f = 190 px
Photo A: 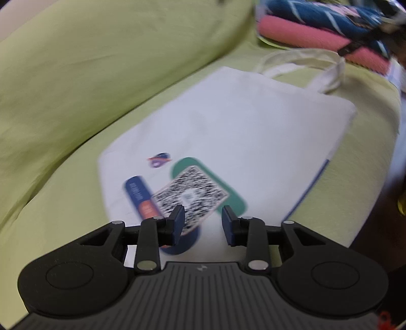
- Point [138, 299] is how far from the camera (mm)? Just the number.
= 44
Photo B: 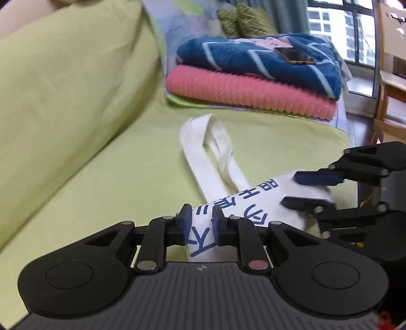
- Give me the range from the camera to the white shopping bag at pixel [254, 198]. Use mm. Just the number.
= 199
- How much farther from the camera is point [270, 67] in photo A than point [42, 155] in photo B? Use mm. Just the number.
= 77
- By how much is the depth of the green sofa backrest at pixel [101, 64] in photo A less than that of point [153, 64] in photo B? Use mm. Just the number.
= 100
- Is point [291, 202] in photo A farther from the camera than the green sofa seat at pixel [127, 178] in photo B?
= No.
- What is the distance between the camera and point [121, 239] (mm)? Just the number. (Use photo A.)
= 83
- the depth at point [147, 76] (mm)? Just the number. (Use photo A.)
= 492
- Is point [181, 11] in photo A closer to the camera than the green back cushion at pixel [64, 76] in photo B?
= No.
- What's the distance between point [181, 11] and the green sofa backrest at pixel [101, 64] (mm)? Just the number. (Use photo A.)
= 282
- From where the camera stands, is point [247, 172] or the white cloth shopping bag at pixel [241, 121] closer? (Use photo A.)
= point [247, 172]
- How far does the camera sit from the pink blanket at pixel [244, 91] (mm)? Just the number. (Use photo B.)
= 438
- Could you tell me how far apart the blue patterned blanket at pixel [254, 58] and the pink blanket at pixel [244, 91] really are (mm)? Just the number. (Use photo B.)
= 91
